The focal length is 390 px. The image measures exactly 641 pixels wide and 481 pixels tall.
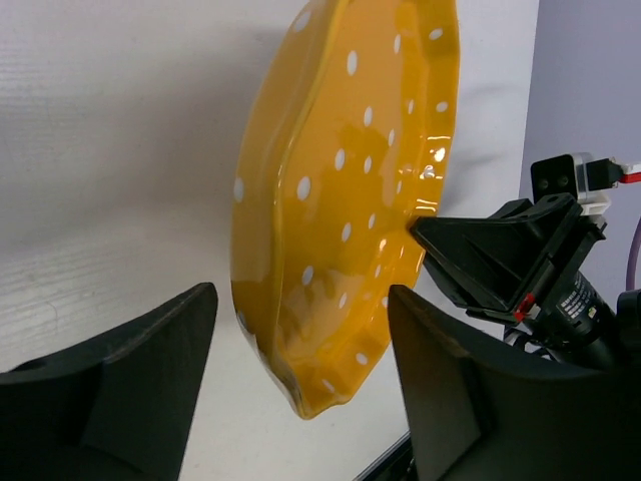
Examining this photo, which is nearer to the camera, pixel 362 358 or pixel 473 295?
pixel 362 358

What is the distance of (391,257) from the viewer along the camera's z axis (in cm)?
23.9

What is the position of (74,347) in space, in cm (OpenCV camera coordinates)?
(-5.4, 2.3, 8.7)

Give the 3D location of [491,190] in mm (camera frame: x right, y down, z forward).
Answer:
(217, -69, 483)

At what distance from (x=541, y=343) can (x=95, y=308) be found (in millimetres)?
304

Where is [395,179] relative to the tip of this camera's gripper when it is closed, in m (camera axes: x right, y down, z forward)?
(0.050, -0.055, 0.071)

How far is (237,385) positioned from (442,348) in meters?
0.230

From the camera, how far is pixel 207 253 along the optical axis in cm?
24.7

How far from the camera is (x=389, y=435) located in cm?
44.9

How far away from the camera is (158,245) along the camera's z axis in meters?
0.225

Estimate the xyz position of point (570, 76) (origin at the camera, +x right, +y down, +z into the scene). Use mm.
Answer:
(339, -227, 516)

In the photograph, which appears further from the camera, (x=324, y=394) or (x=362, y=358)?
(x=362, y=358)

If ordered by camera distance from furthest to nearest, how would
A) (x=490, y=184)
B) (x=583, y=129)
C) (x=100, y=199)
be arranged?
(x=583, y=129)
(x=490, y=184)
(x=100, y=199)

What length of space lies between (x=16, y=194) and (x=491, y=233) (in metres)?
0.263

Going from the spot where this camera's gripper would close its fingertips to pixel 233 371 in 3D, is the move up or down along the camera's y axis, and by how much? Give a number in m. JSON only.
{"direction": "down", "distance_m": 0.073}

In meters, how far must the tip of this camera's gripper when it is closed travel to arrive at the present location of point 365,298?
0.083

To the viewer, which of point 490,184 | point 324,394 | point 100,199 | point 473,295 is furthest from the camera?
point 490,184

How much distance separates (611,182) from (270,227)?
0.303 meters

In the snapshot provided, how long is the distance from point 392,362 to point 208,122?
308 millimetres

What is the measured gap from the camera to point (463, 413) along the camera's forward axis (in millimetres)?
77

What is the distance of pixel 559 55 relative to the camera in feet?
1.703

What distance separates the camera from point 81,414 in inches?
2.62

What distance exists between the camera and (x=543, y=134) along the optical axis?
1.835 feet

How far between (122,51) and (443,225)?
203 millimetres

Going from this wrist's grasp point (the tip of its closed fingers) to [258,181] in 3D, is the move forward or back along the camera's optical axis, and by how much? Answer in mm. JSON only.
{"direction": "back", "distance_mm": 49}

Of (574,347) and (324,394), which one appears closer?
(324,394)

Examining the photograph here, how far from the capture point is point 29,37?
0.550 feet
